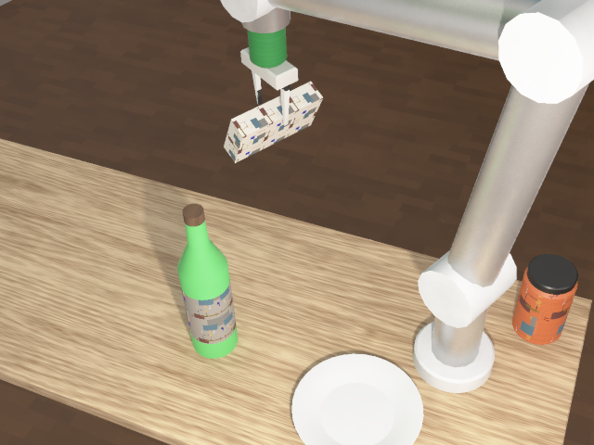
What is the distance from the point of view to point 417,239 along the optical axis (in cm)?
265.2

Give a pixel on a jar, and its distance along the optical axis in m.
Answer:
(545, 298), 1.205 m

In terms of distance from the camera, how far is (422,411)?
118.4 centimetres

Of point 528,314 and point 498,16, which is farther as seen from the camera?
point 528,314

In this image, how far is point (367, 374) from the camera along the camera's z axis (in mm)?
1248

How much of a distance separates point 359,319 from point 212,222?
0.363m

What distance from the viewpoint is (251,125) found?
48.93 inches

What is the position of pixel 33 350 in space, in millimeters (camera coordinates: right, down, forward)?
(-440, 215, 1313)

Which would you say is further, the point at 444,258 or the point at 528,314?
the point at 528,314

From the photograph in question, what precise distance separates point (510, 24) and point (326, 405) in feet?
2.200

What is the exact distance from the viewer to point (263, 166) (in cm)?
294.6

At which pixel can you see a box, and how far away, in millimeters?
(270, 122), 1253 millimeters

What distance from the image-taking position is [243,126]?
48.79 inches

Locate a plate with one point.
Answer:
[357,403]

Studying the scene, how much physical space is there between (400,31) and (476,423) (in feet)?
2.010

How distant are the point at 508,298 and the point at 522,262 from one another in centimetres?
125.8

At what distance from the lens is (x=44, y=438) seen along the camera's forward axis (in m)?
2.159

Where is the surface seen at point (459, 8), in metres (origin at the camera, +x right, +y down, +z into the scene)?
(0.176, -0.231, 0.847)

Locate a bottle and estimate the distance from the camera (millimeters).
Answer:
[206, 289], 1169 millimeters

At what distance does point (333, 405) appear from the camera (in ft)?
3.989
